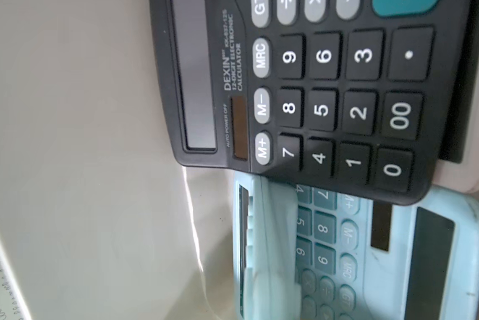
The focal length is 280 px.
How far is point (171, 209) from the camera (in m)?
0.197
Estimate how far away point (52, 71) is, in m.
0.130
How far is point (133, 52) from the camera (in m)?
0.159
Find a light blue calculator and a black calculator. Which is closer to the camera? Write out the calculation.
Light blue calculator: at (272, 276), depth ~ 8.5 cm
Black calculator: at (327, 66), depth ~ 12.3 cm
Depths: 8.5 < 12.3
Answer: light blue calculator
